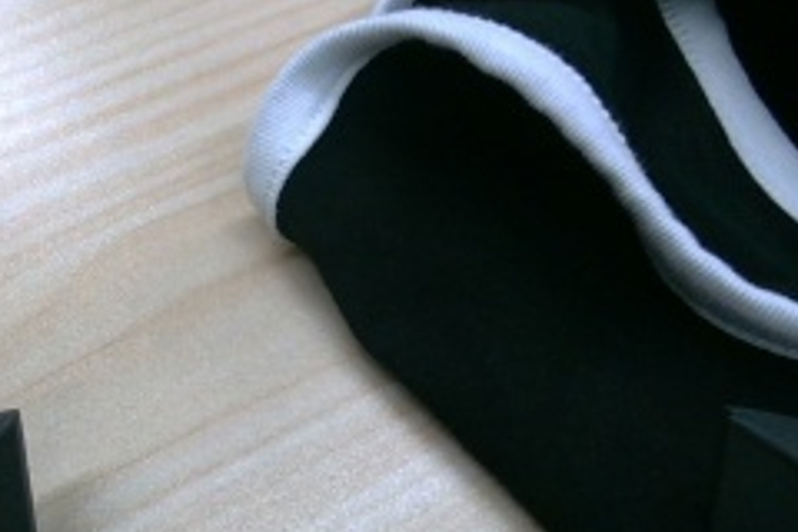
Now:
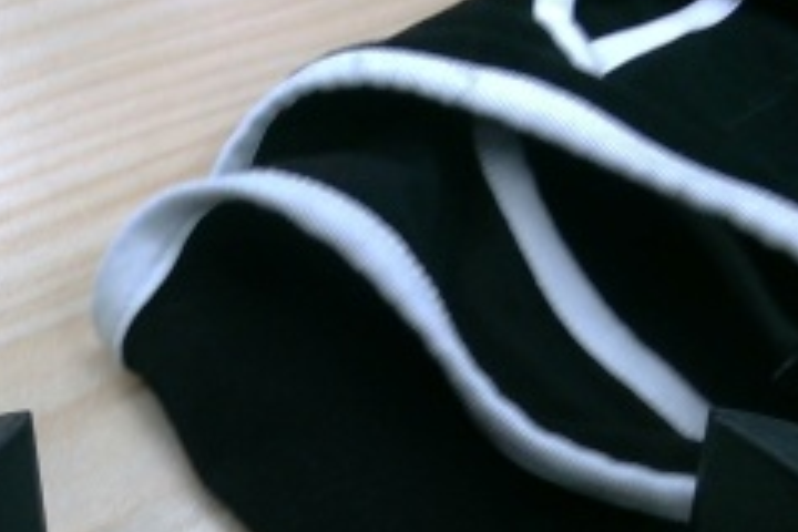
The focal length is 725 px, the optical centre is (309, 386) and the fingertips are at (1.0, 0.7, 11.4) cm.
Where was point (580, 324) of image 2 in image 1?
[780, 185]
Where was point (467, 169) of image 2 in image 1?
[646, 22]
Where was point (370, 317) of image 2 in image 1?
[547, 171]
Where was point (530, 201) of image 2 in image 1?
[720, 53]
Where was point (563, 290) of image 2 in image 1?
[760, 152]
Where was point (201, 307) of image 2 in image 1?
[361, 163]
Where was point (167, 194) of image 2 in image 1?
[329, 36]
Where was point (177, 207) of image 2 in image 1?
[339, 51]
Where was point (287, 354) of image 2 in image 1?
[456, 218]
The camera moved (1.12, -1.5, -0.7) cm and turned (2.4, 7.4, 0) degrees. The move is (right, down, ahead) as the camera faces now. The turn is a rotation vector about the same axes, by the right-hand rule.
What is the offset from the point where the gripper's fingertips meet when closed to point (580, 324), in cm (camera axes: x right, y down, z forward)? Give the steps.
Same point in image 1: (780, 185)
Lens distortion: small
Corrected for the turn = (780, 185) rotated by (-2.4, -7.4, 0) degrees = (653, 230)
Parallax in y = 230 - 324 = -94 px
Pixels from centre = 230 - 386 = -156 px
Depth = (focal length · move down - pixels from centre · move ahead) / parallax = (725 · (-1.5) - (-156) · (-0.7)) / (-94) = (-1087.5 - 109.2) / (-94) = -1196.7 / (-94) = 12.7 cm
Right of the camera = (x - centre x) · depth / focal length = (580 - 309) · 12.7 / 725 = 4.7 cm
Down from the camera = (y - centre y) · depth / focal length = (324 - 386) · 12.7 / 725 = -1.1 cm
From the fingertips = (right, down, depth) - fingertips = (4.7, -1.1, 12.7) - (1.0, 0.7, 11.4) = (3.7, -1.8, 1.3) cm
If I closed now, would that point be between the fingertips? no
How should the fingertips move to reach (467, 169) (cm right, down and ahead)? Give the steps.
Same point in image 1: (646, 22)
Lens distortion: small
Corrected for the turn = (646, 22) rotated by (-2.4, -7.4, 0) degrees = (533, 76)
Parallax in y = 76 - 169 = -93 px
Pixels from centre = 76 - 386 = -310 px
Depth = (focal length · move down - pixels from centre · move ahead) / parallax = (725 · (-1.5) - (-310) · (-0.7)) / (-93) = (-1087.5 - 217) / (-93) = -1304.5 / (-93) = 14.0 cm
Right of the camera = (x - centre x) · depth / focal length = (467 - 309) · 14.0 / 725 = 3.1 cm
Down from the camera = (y - centre y) · depth / focal length = (169 - 386) · 14.0 / 725 = -4.2 cm
From the fingertips = (right, down, depth) - fingertips = (3.1, -4.2, 14.0) - (1.0, 0.7, 11.4) = (2.1, -4.9, 2.6) cm
If I closed now, would that point be between the fingertips? no
